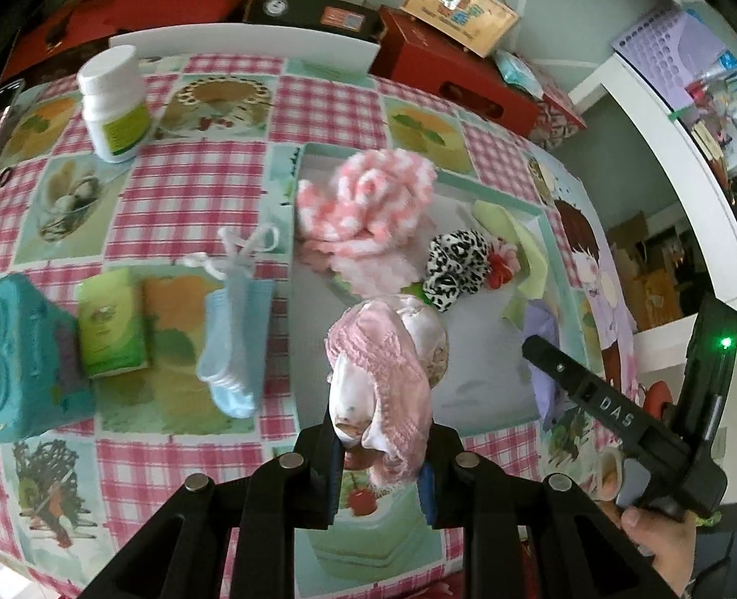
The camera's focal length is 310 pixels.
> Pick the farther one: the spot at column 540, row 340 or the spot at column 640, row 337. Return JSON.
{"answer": "spot at column 640, row 337"}
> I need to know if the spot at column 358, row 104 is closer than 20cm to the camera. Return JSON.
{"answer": false}
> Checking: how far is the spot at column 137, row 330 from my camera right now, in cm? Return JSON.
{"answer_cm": 14.7}
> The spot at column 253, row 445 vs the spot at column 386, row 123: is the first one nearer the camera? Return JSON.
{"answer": true}
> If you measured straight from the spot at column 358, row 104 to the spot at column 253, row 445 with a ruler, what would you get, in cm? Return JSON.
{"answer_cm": 34.8}
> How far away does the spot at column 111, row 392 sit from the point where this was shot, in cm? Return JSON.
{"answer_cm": 14.3}
